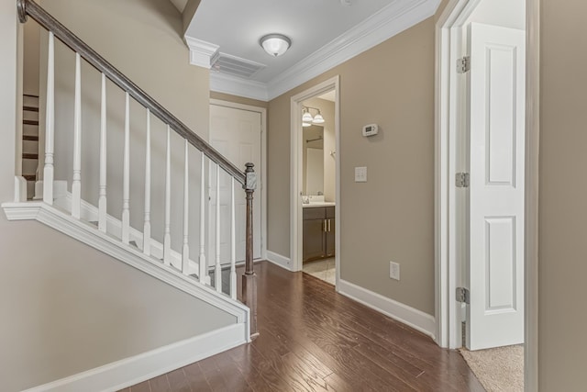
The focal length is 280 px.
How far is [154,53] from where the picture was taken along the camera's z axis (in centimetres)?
248

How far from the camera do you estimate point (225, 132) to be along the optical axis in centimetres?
364

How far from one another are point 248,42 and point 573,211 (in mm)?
2790

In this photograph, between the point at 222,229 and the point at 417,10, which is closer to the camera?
the point at 417,10

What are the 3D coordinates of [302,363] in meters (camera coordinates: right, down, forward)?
(0.05, 1.01, 1.67)

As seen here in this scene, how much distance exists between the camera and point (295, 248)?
11.4 ft

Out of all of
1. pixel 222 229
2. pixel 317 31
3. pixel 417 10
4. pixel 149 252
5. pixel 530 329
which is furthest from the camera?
pixel 222 229

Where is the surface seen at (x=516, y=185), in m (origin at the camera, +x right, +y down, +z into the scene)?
(1.46, -0.07, 1.80)

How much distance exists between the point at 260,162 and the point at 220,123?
2.48 feet

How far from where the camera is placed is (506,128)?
1788mm

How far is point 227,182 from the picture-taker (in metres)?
3.55

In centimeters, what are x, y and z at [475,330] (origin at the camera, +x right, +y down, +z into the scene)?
(117, 87, 177)

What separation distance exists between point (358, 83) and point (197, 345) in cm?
248

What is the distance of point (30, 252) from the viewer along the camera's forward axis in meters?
1.28

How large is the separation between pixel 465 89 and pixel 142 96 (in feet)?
6.52

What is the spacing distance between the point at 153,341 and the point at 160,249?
87 cm

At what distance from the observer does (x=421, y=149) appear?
2051 mm

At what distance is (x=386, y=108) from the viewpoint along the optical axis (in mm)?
2316

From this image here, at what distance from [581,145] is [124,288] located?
1977 millimetres

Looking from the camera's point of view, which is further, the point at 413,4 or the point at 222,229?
the point at 222,229

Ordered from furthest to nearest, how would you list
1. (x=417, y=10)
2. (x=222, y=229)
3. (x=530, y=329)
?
(x=222, y=229) > (x=417, y=10) > (x=530, y=329)

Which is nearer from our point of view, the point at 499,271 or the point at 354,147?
the point at 499,271

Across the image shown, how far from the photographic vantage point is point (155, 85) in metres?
2.48
